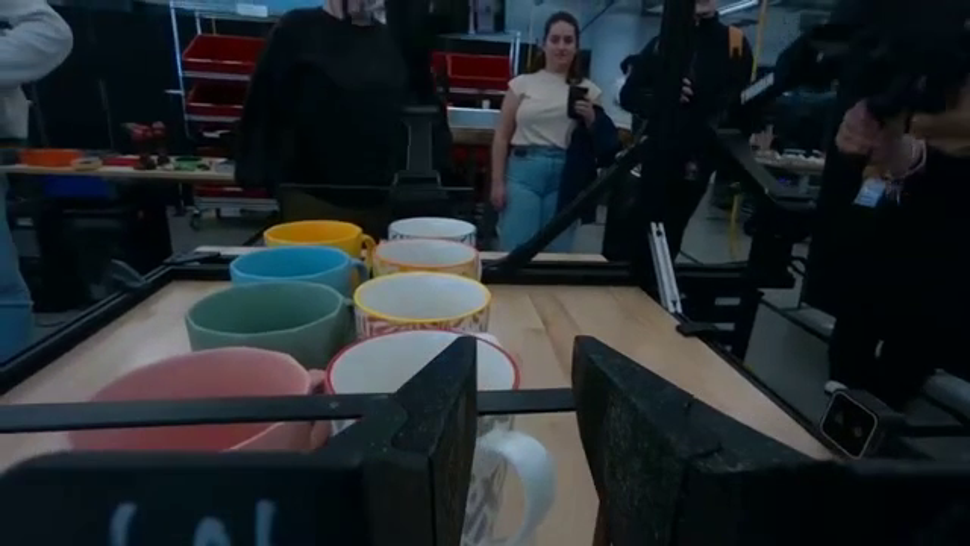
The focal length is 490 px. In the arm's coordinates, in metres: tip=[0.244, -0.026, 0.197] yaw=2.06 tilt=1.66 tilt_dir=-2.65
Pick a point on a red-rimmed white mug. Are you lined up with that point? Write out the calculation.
Red-rimmed white mug: at (397, 360)
Going straight down, the gripper lands: below the picture
Error right in the picture ≈ -0.050 m
Error up in the picture ≈ 0.118 m
Picture right, in the arm's axes = (cos(yaw), sin(yaw)) = (cos(2.06), sin(2.06)) = (-0.470, 0.883)
Picture up, in the arm's axes = (-sin(yaw), cos(yaw)) = (-0.883, -0.470)
Move = error right × picture right + error up × picture up = -0.050 × (-0.470, 0.883) + 0.118 × (-0.883, -0.470) = (-0.081, -0.100) m
New position = tip + move = (0.244, -0.026) + (-0.081, -0.100) = (0.163, -0.126) m
Distance to move = √((-0.081)² + (-0.100)²) = 0.129 m
Lined up (within 0.02 m)? 0.129 ≥ 0.02, so no
